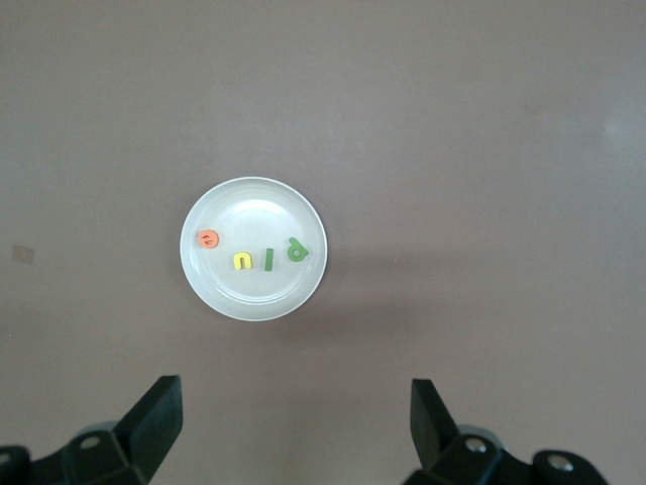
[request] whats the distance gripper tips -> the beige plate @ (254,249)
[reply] 15.7 inches
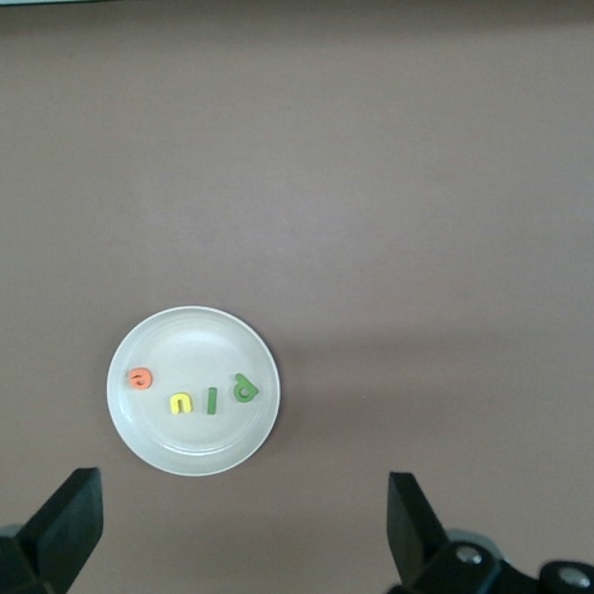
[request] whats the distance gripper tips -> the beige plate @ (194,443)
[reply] 17.3 inches
